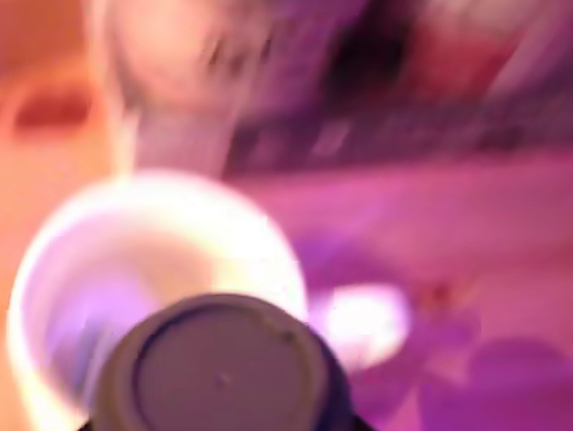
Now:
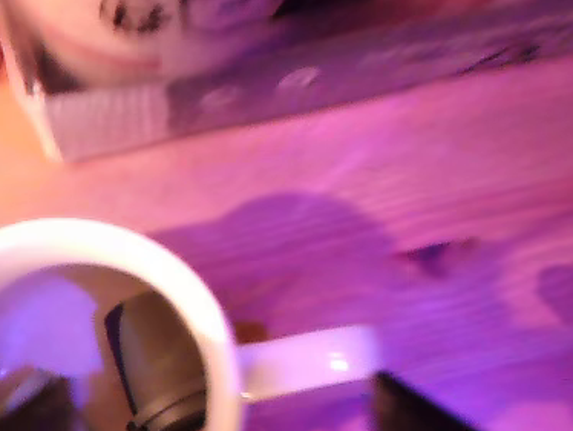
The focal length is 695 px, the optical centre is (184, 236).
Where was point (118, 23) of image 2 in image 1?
[211, 61]
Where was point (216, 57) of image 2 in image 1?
[273, 111]
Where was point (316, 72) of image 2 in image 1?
[348, 129]
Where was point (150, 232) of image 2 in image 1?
hidden
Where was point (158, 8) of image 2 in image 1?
[244, 50]
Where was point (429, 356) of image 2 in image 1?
[431, 379]
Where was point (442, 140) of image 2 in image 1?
[440, 207]
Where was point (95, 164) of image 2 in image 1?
hidden
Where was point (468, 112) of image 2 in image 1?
[461, 188]
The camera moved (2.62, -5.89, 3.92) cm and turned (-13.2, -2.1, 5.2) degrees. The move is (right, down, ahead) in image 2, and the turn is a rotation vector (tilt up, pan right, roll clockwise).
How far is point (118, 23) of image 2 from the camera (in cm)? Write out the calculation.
Same point in image 1: (211, 61)
Lens distortion: small
Corrected for the turn = (211, 61) rotated by (13.2, 2.1, -5.2) degrees = (215, -127)
Shift in y = -127 - 23 = -150 px
Pixels from centre = -127 - 236 = -363 px
Depth = (focal length × move down - pixels from centre × move ahead) / shift = (695 × (-5.89) - (-363) × 3.92) / (-150) = (-4093.55 - (-1422.96)) / (-150) = -2670.59 / (-150) = 17.8 cm
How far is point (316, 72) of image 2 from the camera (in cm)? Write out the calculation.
Same point in image 1: (348, 129)
Lens distortion: small
Corrected for the turn = (348, 129) rotated by (13.2, 2.1, -5.2) degrees = (369, -63)
Shift in y = -63 - 72 = -135 px
Pixels from centre = -63 - 236 = -299 px
Depth = (focal length × move down - pixels from centre × move ahead) / shift = (695 × (-5.89) - (-299) × 3.92) / (-135) = (-4093.55 - (-1172.08)) / (-135) = -2921.47 / (-135) = 21.6 cm
